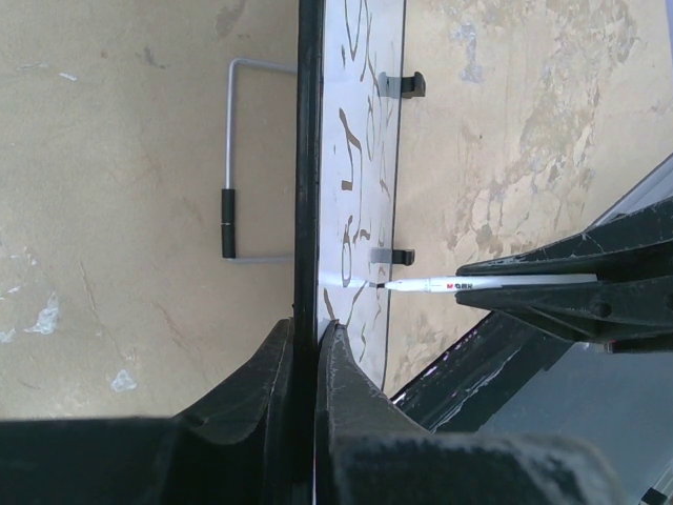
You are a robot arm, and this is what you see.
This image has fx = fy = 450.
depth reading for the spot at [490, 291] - 26.7 cm.
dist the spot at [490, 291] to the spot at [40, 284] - 29.0 cm.
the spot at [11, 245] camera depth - 28.6 cm.
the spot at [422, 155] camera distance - 43.4 cm.
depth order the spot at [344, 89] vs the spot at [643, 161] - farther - The spot at [643, 161].
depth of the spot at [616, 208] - 60.5 cm.
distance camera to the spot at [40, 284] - 29.7 cm.
